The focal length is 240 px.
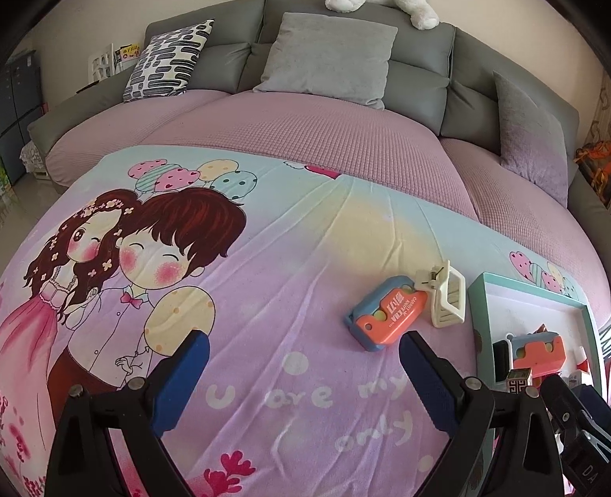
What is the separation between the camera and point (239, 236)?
23.2 cm

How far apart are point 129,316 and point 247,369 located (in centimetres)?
11.9

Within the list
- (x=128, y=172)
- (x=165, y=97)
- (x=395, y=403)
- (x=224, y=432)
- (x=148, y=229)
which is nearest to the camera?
(x=224, y=432)

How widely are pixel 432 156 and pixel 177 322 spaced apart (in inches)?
21.66

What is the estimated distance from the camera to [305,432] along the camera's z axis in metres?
0.129

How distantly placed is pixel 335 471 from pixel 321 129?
0.515m

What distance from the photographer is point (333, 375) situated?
159 millimetres

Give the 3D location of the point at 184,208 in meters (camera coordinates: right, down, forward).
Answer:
(-0.138, -0.048, 0.250)

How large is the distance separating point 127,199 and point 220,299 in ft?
0.682

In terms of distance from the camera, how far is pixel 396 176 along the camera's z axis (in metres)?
0.378

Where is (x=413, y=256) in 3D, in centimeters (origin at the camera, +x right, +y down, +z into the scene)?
(11.5, 0.7, 23.9)

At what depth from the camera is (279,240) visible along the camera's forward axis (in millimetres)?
234

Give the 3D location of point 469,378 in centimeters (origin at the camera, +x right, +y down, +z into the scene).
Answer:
(6.1, 4.7, 6.4)

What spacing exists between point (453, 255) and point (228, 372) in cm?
26.4

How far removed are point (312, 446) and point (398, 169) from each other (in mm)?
411

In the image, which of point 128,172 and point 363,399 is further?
point 128,172

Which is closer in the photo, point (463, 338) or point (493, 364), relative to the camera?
point (493, 364)

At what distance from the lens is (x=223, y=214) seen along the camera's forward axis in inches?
9.86

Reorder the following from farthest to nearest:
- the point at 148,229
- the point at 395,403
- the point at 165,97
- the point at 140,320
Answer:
the point at 165,97 > the point at 148,229 > the point at 140,320 > the point at 395,403

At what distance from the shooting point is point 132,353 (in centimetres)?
14.6

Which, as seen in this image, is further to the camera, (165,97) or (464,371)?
(165,97)

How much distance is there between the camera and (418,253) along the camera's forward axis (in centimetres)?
24.3

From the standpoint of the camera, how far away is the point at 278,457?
114 millimetres
